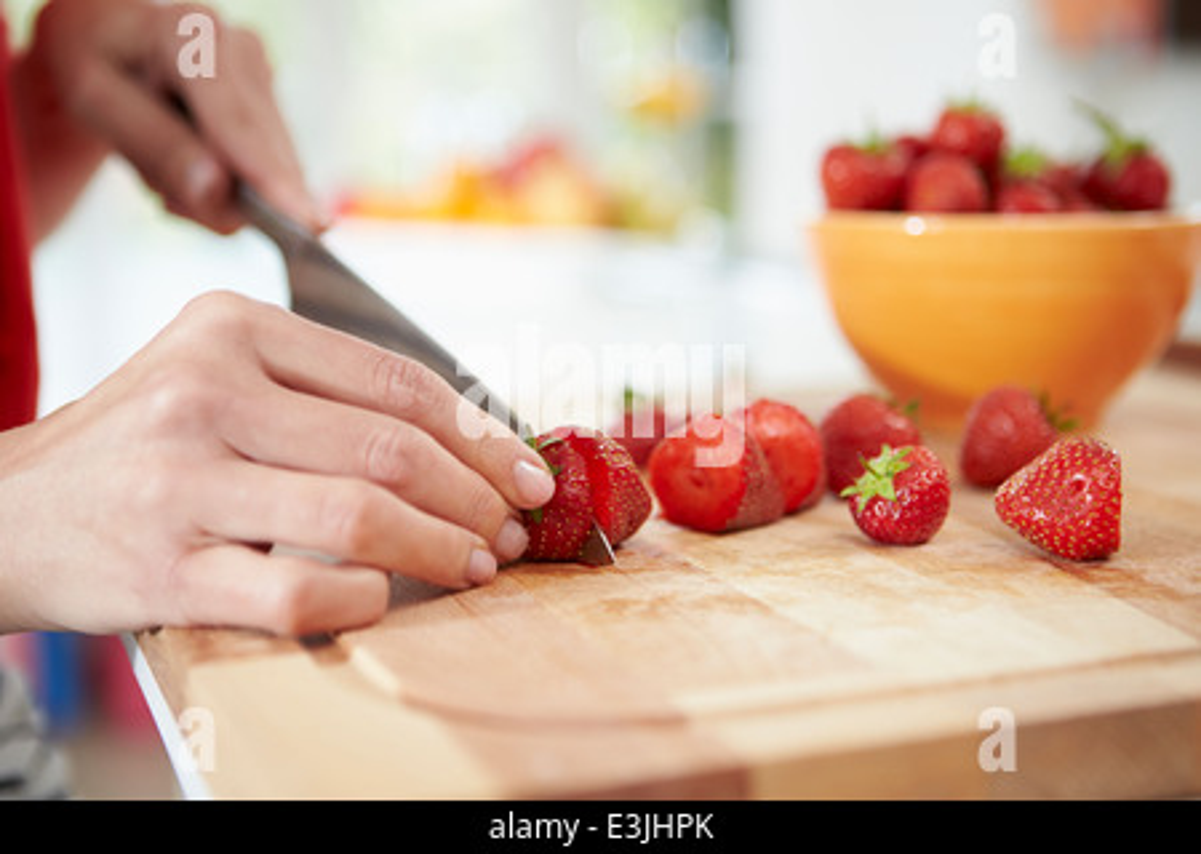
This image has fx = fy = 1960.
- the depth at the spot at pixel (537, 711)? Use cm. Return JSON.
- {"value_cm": 42.3}
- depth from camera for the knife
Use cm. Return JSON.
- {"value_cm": 55.8}
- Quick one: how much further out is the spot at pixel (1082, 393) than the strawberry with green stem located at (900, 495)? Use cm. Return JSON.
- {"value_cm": 15.6}
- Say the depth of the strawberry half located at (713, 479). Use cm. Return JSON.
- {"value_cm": 53.9}
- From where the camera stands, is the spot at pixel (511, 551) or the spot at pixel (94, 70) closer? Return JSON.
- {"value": "spot at pixel (511, 551)"}
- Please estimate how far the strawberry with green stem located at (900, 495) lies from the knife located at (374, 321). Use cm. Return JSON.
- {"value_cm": 15.6}
